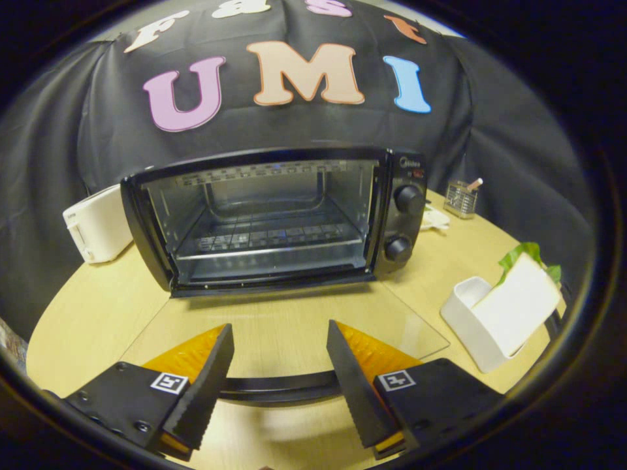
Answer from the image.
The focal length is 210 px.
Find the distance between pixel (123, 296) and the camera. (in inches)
Along the camera's viewing axis, pixel (123, 296) is 9.0 inches out.
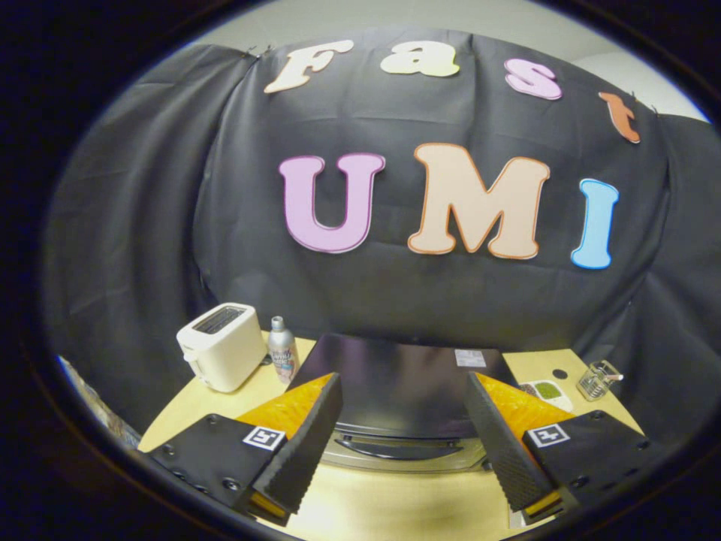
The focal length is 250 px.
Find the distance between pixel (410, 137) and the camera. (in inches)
Along the camera's viewing axis, pixel (410, 137) is 20.8 inches out.
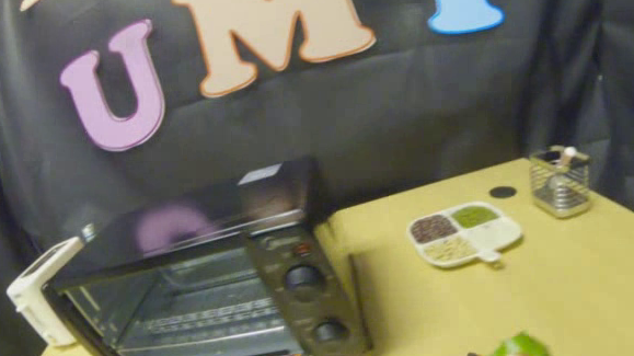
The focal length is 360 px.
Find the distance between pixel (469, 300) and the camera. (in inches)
Along the camera's viewing axis, pixel (469, 300) is 14.1 inches out.
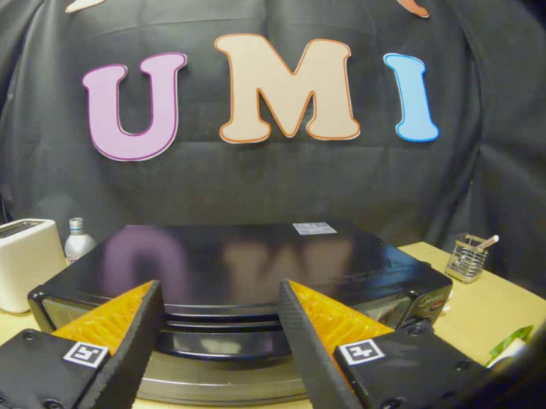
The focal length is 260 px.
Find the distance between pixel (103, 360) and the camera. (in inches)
Along the camera's viewing axis, pixel (103, 360) is 2.1 inches out.
